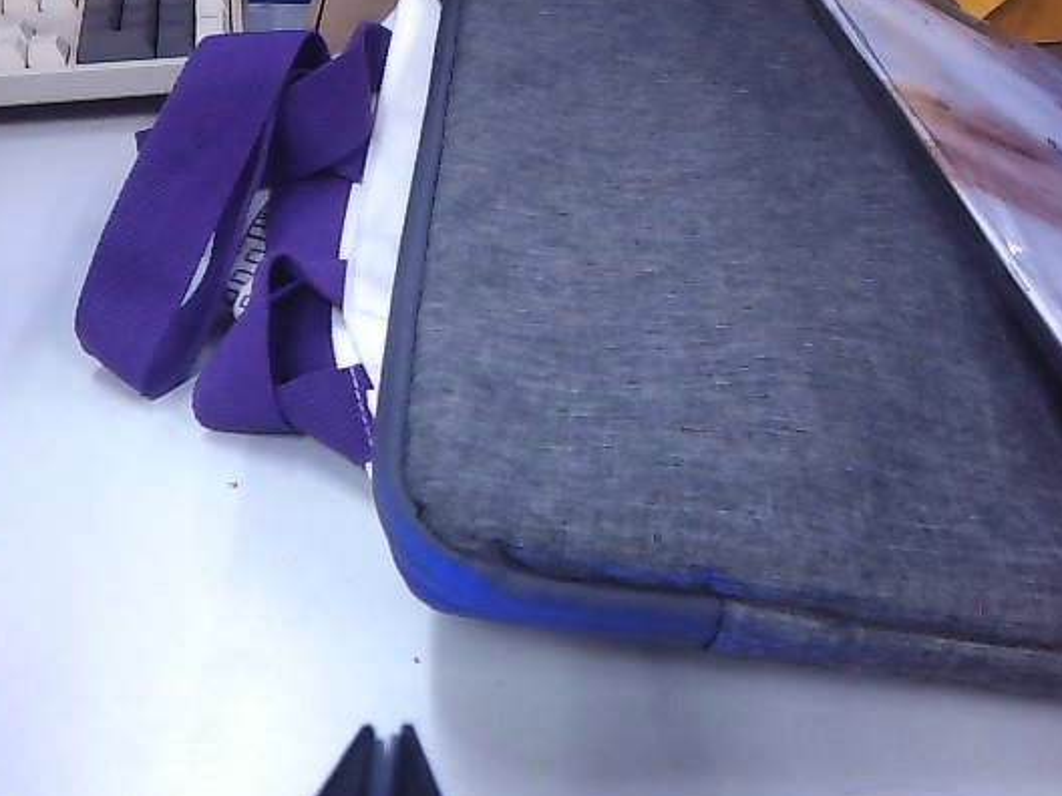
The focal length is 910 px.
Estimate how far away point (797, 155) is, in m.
0.31
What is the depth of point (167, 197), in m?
0.31
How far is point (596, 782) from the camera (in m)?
0.21
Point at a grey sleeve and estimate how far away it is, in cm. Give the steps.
Position in the image: (721, 294)
Opposite edges: (407, 234), (1039, 322)
Span in the image = √((1039 − 407)² + (322 − 234)²) = 638 px
Physical span ≈ 17.1 cm
Depth = focal length × physical span / span in the image = 910 × 17.1 / 638 = 24.4 cm
